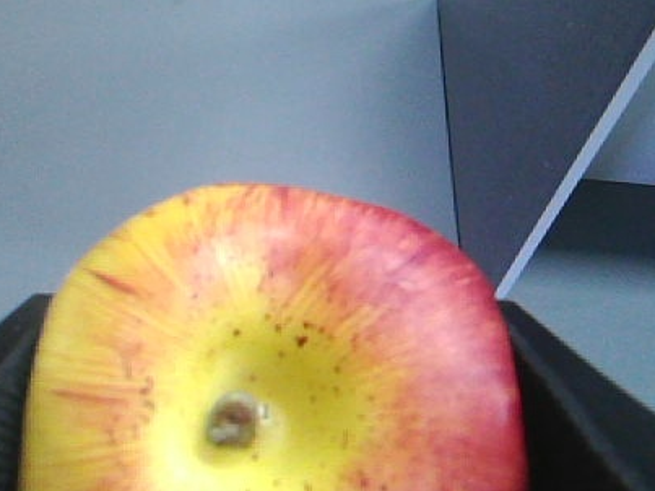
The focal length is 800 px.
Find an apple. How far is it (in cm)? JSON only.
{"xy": [272, 384], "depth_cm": 10.0}
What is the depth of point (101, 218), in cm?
134.3
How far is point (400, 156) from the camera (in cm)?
146.0
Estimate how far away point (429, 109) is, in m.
1.533
